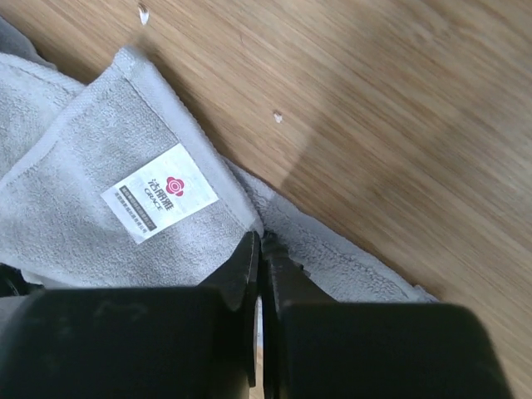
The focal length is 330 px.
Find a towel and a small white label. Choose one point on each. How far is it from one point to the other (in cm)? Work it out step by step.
Towel: at (89, 149), depth: about 15.2 cm
Small white label: at (169, 189), depth: about 14.7 cm
Offset in the image plane: about 4.3 cm
Depth offset = 15.2 - 14.7 = 0.5 cm
Total distance = sqrt(offset in the image plane^2 + depth offset^2) = sqrt(4.3^2 + 0.5^2) = 4.3 cm
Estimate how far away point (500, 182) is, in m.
0.096
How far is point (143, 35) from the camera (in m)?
0.127
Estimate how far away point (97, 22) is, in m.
0.134
